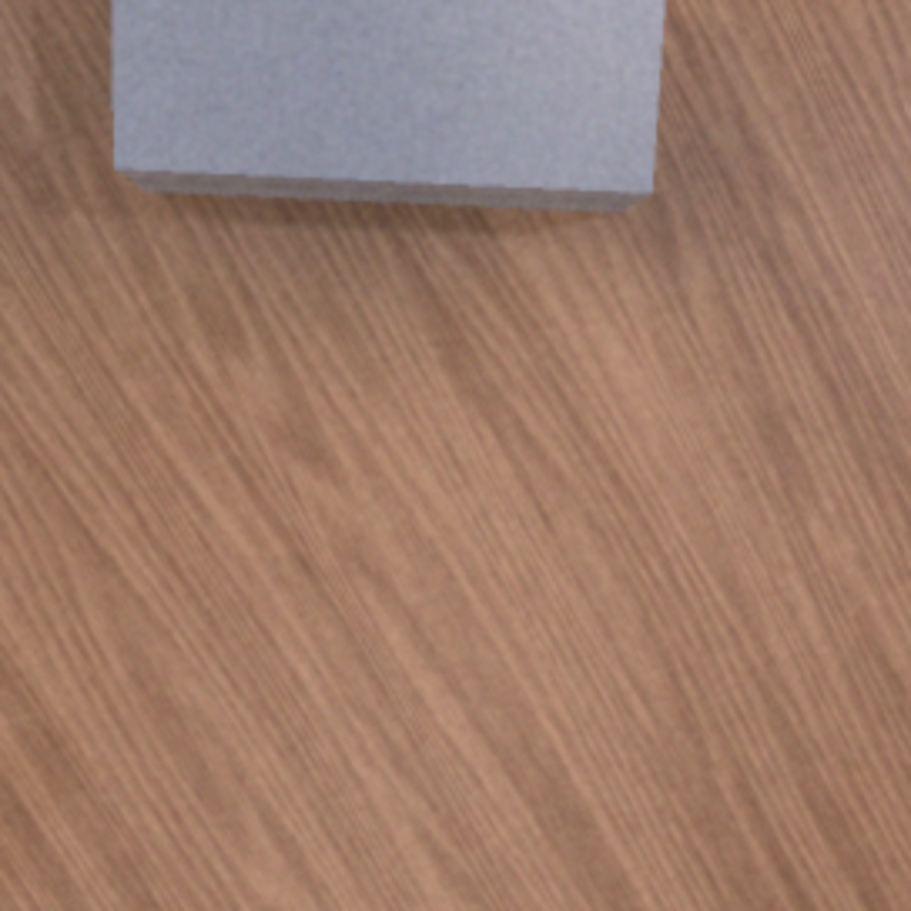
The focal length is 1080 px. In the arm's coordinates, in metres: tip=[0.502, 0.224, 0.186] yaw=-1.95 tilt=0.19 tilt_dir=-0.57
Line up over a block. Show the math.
Block: at (386, 72)
Where the gripper would land: (409, 561)
Offset right in the image: about -0.006 m
Offset up in the image: about 0.098 m
Image right, in the arm's axes = (cos(yaw), sin(yaw)) = (cos(-1.95), sin(-1.95)) = (-0.370, -0.929)
Image up, in the arm's axes = (-sin(yaw), cos(yaw)) = (0.929, -0.370)
Move = offset right * image right + offset up * image up = -0.006 * (-0.370, -0.929) + 0.098 * (0.929, -0.370) = (0.093, -0.031) m
Goal = tip + move = (0.502, 0.224) + (0.093, -0.031) = (0.595, 0.193) m
Length of the move = sqrt(0.093^2 + (-0.031)^2) = 0.098 m
Lined up already (within 0.02 m)? 0.098 >= 0.02, so no
